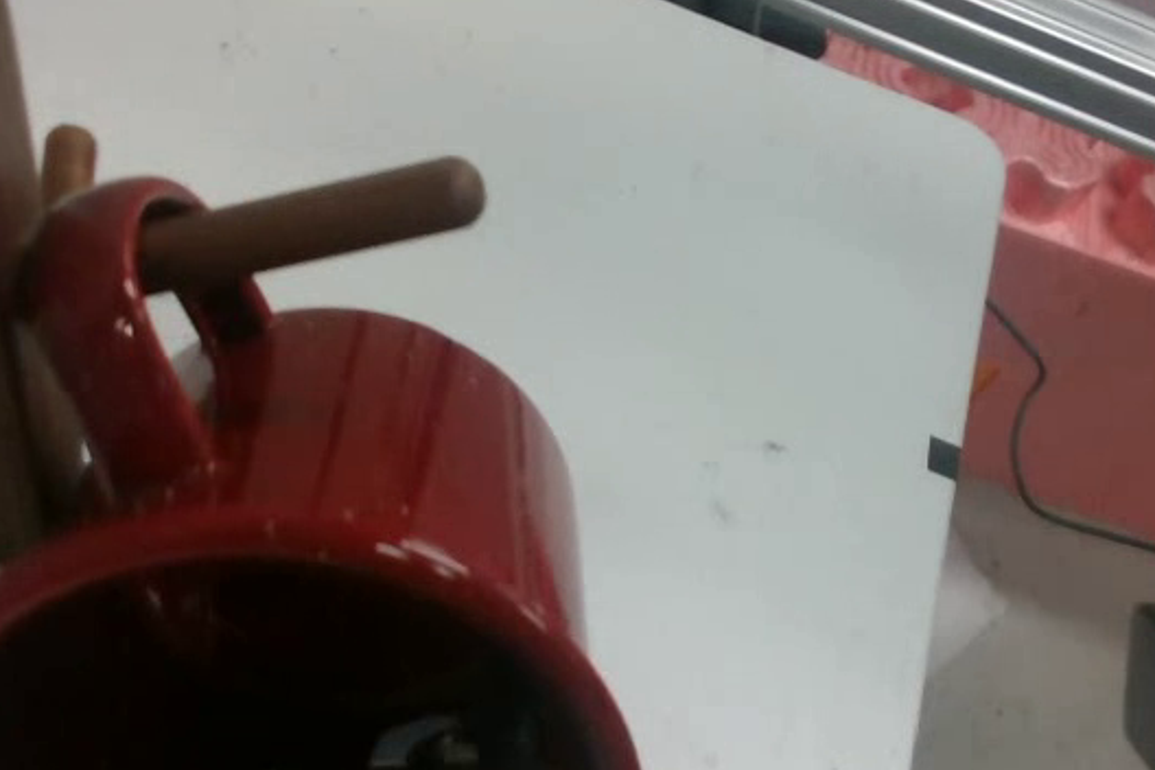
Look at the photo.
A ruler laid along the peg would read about 5 cm.
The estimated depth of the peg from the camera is 17 cm.
